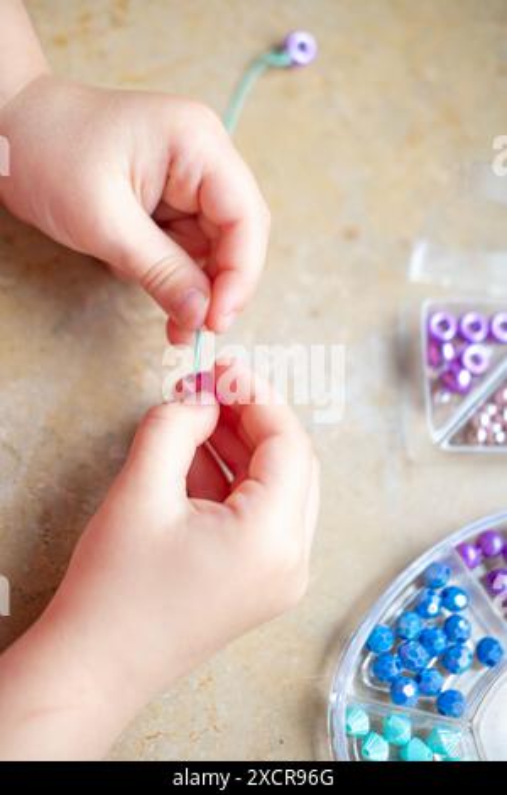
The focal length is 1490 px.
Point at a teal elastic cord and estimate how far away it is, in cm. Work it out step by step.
Pixel: (232, 124)
Endpoints: (195, 374), (266, 53)
Size in pixels = √((266 − 195)² + (374 − 53)²) = 329 px
Physical size ≈ 9.2 cm
Distance = focal length × physical size ÷ size in pixels = 1490 × 9.2 ÷ 329 = 41.7 cm
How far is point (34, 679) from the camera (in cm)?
34.1
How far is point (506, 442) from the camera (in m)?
0.41
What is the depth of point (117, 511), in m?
0.35
